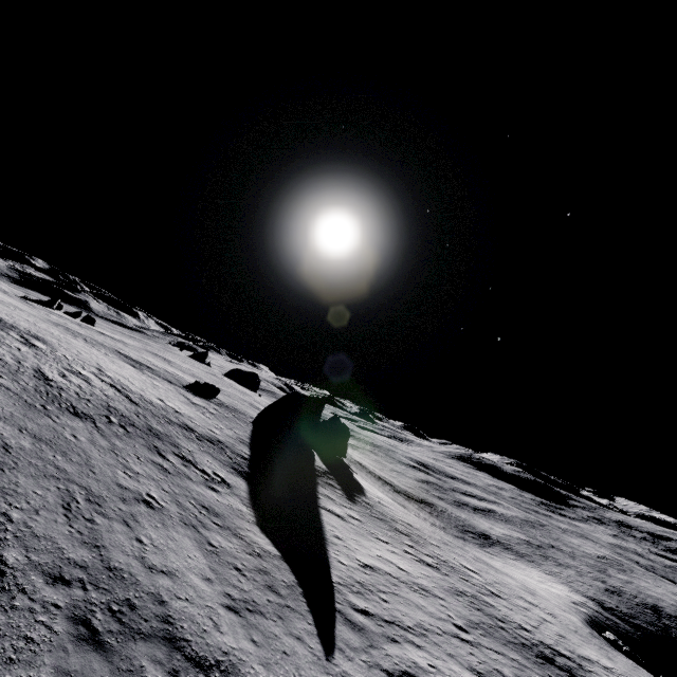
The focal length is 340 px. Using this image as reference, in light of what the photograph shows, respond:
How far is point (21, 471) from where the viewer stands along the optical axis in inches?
401

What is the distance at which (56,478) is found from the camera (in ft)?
35.5

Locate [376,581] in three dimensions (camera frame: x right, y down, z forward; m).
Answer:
(1.81, 11.71, 16.33)

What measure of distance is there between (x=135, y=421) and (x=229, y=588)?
11.7m

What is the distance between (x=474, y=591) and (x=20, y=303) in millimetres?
54101

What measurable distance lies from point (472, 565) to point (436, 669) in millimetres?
17750

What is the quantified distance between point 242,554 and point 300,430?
26.4 m

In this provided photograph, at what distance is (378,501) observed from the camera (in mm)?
33000

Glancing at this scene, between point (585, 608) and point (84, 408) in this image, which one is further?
point (585, 608)

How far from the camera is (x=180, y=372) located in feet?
157

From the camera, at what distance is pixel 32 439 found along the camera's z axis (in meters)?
11.9

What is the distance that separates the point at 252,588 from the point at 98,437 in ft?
30.6

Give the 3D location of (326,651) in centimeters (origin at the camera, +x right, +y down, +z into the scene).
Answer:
(-38, 966, 1046)

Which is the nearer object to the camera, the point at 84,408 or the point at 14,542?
the point at 14,542

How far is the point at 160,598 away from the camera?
898 centimetres

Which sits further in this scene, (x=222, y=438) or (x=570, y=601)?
(x=570, y=601)

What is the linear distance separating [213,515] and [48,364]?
13.4 m

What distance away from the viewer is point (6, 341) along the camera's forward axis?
18828mm

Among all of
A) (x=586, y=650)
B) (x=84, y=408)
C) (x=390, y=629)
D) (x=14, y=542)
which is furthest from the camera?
(x=586, y=650)

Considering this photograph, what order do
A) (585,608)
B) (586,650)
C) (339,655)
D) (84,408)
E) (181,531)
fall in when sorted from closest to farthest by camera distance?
(339,655)
(181,531)
(84,408)
(586,650)
(585,608)

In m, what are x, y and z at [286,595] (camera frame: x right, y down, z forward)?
(-1.85, 9.06, 11.95)

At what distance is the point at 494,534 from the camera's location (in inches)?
3123

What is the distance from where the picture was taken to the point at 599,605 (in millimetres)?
57844
